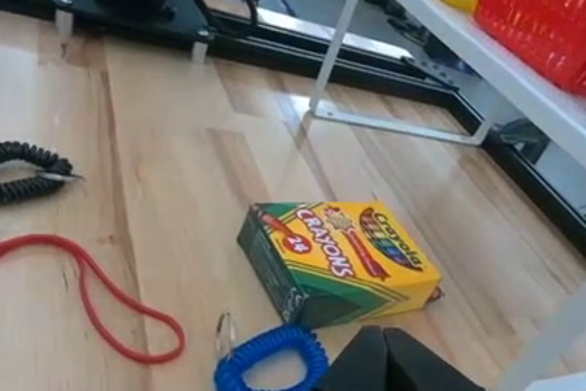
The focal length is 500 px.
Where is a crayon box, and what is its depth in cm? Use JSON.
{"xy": [338, 258], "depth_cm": 27.2}
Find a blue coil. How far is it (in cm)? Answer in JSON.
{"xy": [268, 371], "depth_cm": 23.3}
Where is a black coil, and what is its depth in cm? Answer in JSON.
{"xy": [2, 174], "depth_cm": 25.9}
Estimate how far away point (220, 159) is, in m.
0.350
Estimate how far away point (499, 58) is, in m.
0.276
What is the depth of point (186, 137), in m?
0.353
